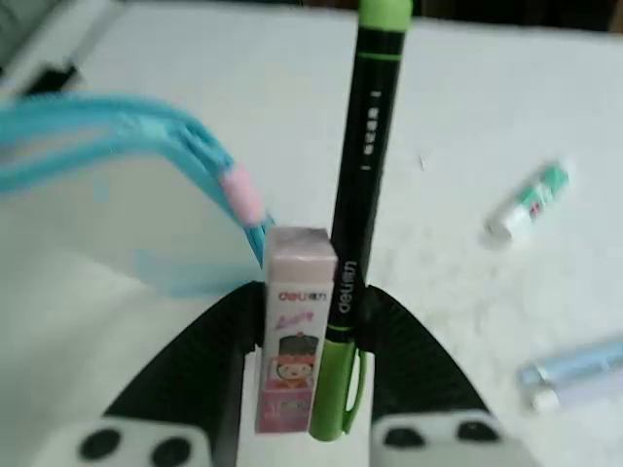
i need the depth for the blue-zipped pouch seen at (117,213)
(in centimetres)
46.3 centimetres

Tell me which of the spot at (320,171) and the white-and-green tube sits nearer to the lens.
the white-and-green tube

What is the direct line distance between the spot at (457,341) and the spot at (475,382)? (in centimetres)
3.1 centimetres

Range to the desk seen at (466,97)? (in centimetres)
45.5 centimetres

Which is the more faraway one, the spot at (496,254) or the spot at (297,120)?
the spot at (297,120)

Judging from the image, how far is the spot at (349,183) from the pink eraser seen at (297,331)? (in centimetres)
4.6 centimetres

